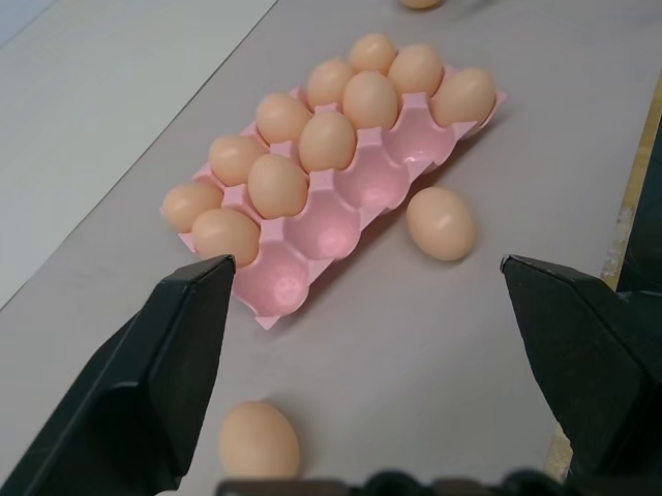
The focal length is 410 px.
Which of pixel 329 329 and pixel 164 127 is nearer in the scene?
pixel 329 329

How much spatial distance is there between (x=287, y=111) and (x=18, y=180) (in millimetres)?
304

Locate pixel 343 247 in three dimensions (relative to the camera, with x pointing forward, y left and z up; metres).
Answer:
(0.258, -0.008, 0.002)

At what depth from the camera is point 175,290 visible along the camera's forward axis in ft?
0.240

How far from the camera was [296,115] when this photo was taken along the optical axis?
29.6cm

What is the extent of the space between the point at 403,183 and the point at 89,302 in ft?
0.810

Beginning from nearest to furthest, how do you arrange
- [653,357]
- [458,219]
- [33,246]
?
[653,357], [458,219], [33,246]

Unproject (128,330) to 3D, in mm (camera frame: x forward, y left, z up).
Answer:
(65, 33, -13)

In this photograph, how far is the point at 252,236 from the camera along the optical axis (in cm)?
26.3

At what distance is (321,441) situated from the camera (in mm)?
220

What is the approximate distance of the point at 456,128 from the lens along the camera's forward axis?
26.1 centimetres

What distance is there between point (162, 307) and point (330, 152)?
0.215 m

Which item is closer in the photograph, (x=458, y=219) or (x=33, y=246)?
(x=458, y=219)

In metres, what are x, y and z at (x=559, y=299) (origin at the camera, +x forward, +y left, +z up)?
(0.079, -0.045, -0.010)

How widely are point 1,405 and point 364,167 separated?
0.981 ft

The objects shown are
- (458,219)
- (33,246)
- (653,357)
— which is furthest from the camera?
(33,246)

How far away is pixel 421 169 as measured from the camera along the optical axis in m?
0.250

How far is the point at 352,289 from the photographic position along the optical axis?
0.259 m

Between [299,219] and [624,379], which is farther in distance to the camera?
[299,219]

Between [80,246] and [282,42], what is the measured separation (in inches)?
10.71

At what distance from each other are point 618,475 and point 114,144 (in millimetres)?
441

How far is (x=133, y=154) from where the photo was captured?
37.8 cm

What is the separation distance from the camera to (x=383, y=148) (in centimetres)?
26.9
